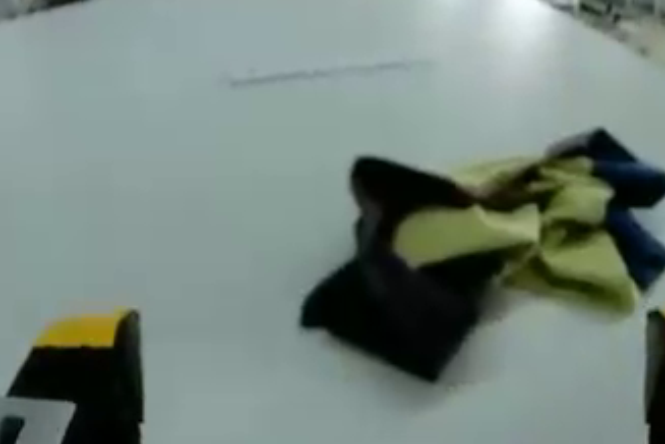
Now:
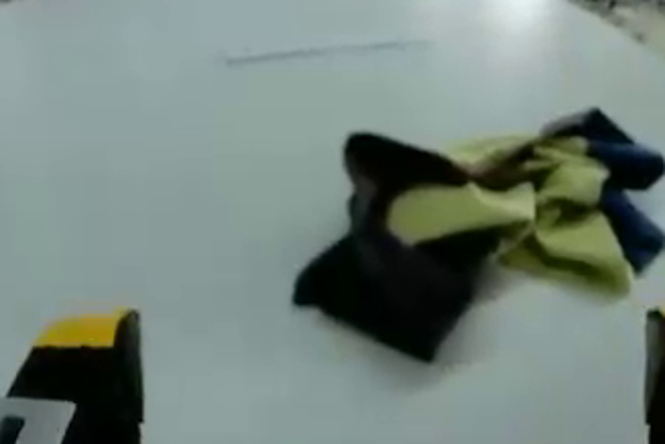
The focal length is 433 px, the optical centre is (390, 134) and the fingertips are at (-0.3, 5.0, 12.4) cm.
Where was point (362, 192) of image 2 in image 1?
[369, 216]
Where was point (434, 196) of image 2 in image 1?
[439, 219]
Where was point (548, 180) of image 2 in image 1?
[552, 201]
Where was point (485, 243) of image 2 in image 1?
[489, 265]
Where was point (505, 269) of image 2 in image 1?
[509, 290]
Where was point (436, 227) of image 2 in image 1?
[440, 249]
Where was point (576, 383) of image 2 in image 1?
[580, 401]
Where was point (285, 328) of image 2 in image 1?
[291, 349]
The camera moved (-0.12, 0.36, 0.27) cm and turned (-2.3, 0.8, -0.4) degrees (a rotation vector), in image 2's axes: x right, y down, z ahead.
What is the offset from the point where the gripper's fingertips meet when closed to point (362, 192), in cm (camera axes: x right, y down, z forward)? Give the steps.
Same point in image 1: (369, 216)
Lens distortion: small
Corrected for the turn = (369, 216) rotated by (2.3, -0.8, 0.4) degrees = (363, 198)
Disparity in y = 198 - 192 = 6 px, too small to triangulate
Depth by eye ≈ 25.6 cm
Right of the camera = (x - centre x) * depth / focal length = (362 - 390) * 25.6 / 433 = -1.7 cm
Down from the camera = (y - centre y) * depth / focal length = (192 - 134) * 25.6 / 433 = 3.4 cm
Offset = (right, down, depth) - fingertips = (-1.7, 3.4, 25.6) - (-0.3, 5.0, 12.4) = (-1.4, -1.6, 13.2) cm
Is that point where the fingertips would close? no
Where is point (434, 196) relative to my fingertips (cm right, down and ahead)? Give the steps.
Same point in image 1: (439, 219)
Lens distortion: small
Corrected for the turn = (439, 219) rotated by (2.3, -0.8, 0.4) degrees = (432, 201)
Disparity in y = 201 - 196 = 5 px, too small to triangulate
Depth by eye ≈ 28.5 cm
Right of the camera = (x - centre x) * depth / focal length = (434 - 390) * 28.5 / 433 = 2.9 cm
Down from the camera = (y - centre y) * depth / focal length = (196 - 134) * 28.5 / 433 = 4.1 cm
Offset = (right, down, depth) - fingertips = (2.9, 4.1, 28.5) - (-0.3, 5.0, 12.4) = (3.2, -0.9, 16.1) cm
Is that point where the fingertips would close? no
